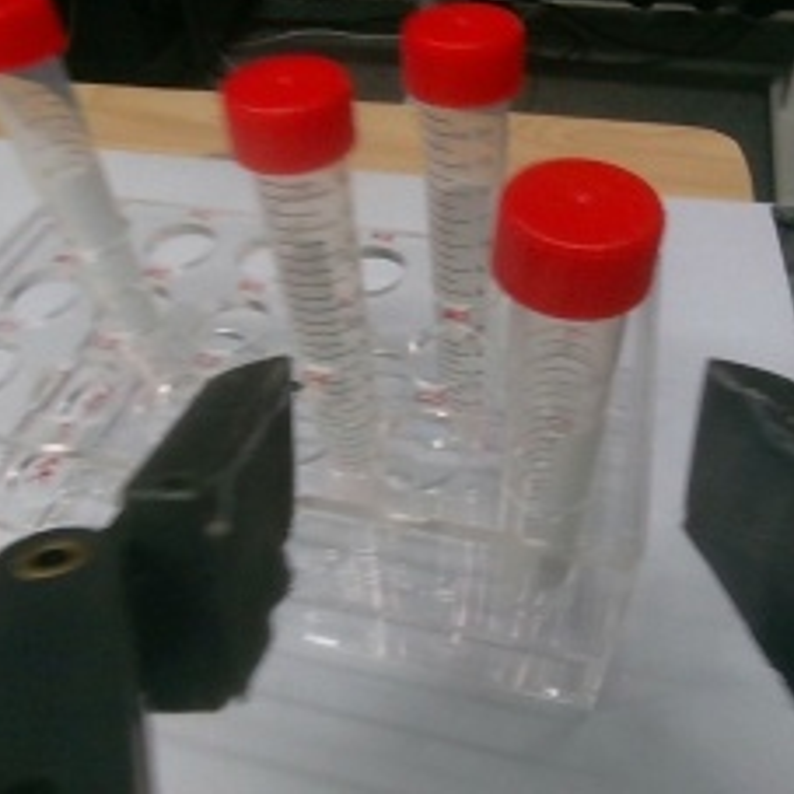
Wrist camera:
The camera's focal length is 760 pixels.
Report the vector from the camera to the red-capped test tube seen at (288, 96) as three numbers in centimeters, with axes x right, y down, z forward.
[-2.0, -4.2, 11.5]
